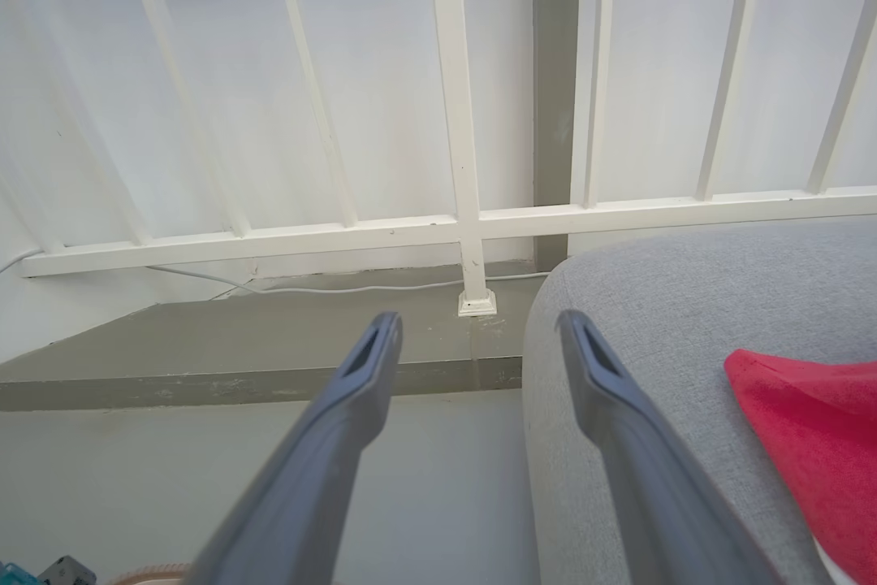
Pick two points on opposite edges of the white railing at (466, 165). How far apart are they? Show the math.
True span ≈ 44.9 cm
Endpoints: (466, 36), (466, 314)
Apparent span = 314 − 36 = 278 px
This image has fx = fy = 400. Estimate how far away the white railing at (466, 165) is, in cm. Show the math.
Depth = focal length × true span / apparent span = 400 × 44.9 / 278 = 64.6 cm
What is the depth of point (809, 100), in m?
0.752
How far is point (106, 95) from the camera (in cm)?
72.2
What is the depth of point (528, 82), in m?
0.789
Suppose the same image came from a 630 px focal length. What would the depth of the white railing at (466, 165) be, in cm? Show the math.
Depth = focal length × true span / apparent span = 630 × 44.9 / 278 = 101.8 cm
